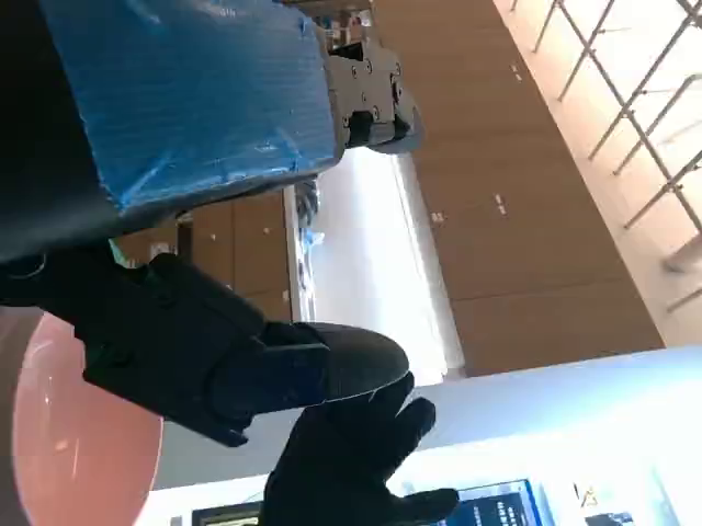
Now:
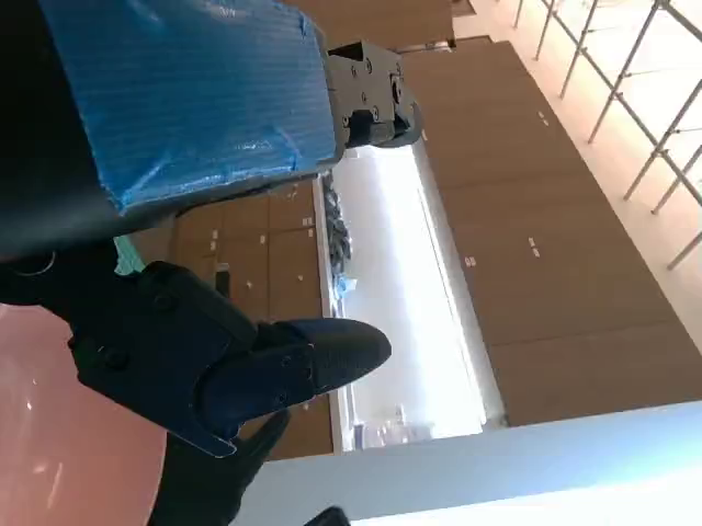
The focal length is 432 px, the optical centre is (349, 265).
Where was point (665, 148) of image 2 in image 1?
[631, 109]
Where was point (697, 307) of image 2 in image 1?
[647, 265]
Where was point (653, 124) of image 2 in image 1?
[621, 83]
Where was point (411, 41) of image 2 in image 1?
out of view
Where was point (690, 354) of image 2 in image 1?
[638, 309]
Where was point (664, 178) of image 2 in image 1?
[628, 139]
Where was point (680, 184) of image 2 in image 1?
[642, 146]
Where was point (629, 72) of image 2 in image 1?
[603, 29]
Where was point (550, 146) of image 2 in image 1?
[521, 102]
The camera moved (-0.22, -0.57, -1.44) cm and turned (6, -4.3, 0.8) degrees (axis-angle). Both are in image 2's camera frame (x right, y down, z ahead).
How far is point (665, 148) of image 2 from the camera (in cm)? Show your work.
Match in image 1: (631, 109)
Lens distortion: small
With the camera's turn undone = (631, 109) rotated by (-6, 4.3, -0.8) degrees = (667, 148)
Shift in x = 667 - 665 = 2 px, too small to triangulate
Depth ≈ 255.2 cm
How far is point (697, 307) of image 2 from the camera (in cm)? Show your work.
Match in image 1: (647, 265)
Lens distortion: small
With the camera's turn undone = (647, 265) rotated by (-6, 4.3, -0.8) degrees = (700, 307)
Shift in x = 700 - 697 = 3 px, too small to triangulate
Depth ≈ 213.6 cm
